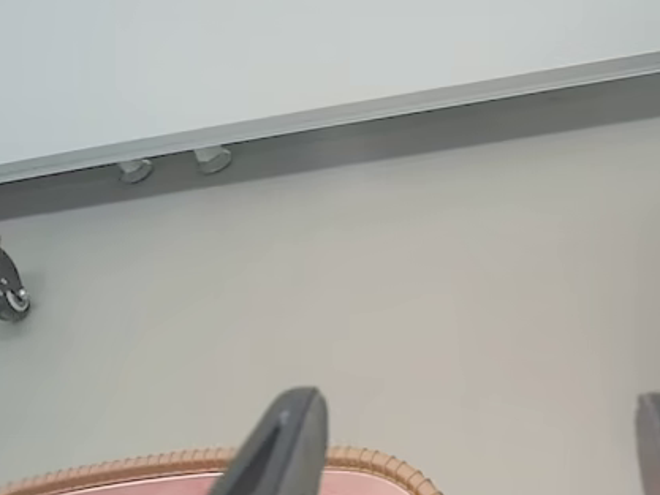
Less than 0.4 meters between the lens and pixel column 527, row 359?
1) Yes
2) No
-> 2
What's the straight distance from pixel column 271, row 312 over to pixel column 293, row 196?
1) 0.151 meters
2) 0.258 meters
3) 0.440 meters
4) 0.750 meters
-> 1
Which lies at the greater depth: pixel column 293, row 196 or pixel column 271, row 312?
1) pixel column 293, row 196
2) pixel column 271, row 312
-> 1
